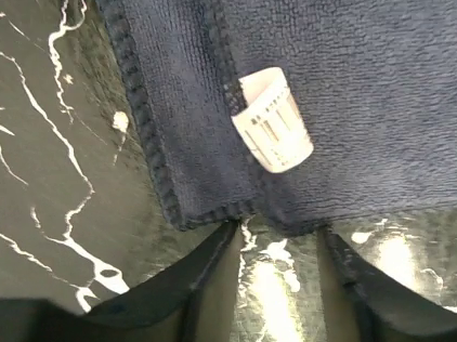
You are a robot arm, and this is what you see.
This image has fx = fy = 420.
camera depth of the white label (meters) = 0.118
